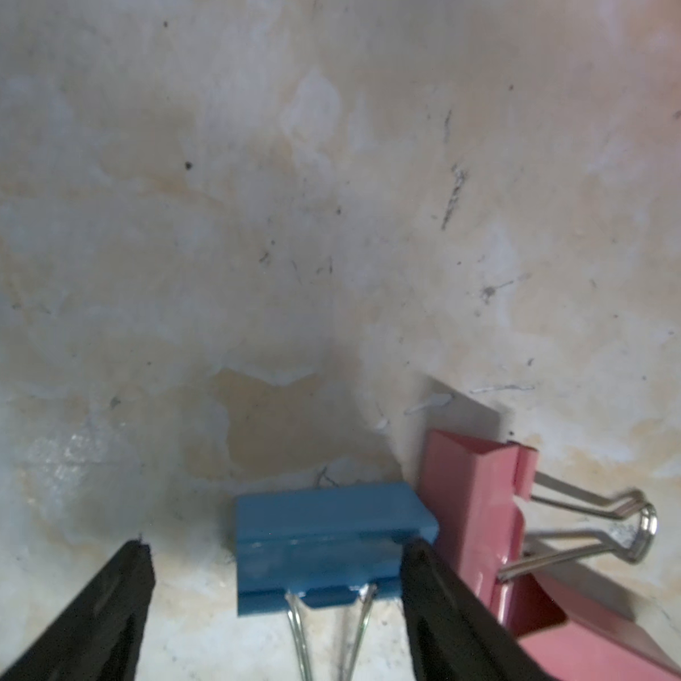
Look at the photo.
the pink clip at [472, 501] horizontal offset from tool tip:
4.9 cm to the right.
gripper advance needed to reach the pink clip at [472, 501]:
0.8 cm.
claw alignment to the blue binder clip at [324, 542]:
1.0 cm to the right, 0.5 cm up.
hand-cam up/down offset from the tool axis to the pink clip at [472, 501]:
0.9 cm up.
